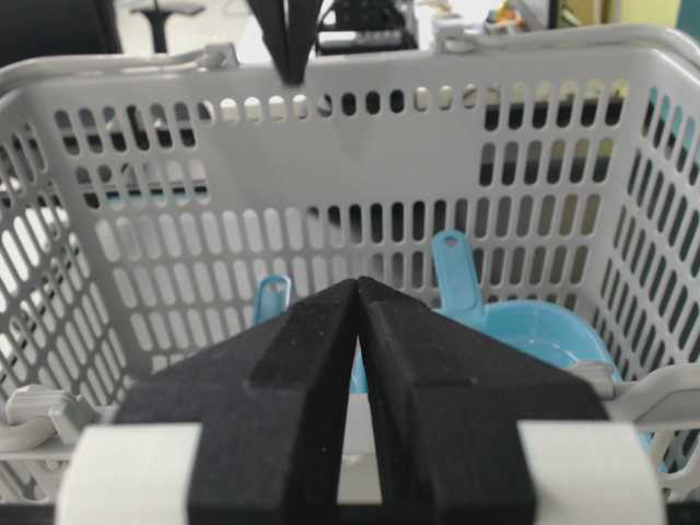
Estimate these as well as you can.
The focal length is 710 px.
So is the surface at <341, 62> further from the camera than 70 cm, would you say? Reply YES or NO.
NO

